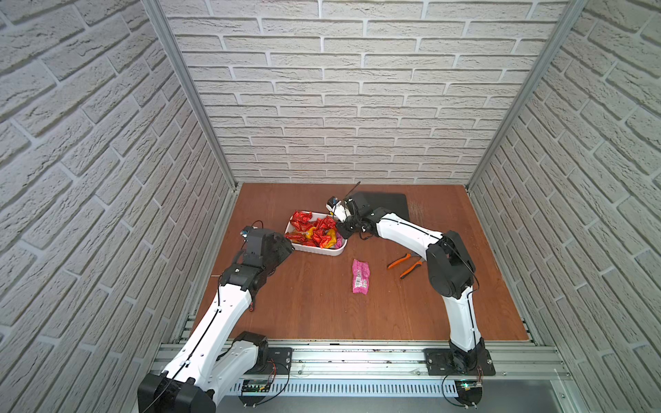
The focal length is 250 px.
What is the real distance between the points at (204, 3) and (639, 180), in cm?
119.1
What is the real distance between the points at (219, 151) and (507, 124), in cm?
119.2
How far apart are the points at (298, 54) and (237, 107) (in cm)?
31.9
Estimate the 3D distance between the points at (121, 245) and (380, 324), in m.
0.771
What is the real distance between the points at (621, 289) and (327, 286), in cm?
78.8
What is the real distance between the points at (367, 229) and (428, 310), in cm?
39.6
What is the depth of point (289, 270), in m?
0.951
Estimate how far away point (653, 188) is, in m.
0.529
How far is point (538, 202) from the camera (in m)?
0.847
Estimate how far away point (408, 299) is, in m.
0.883
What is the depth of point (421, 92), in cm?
91.8
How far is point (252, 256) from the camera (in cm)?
59.8
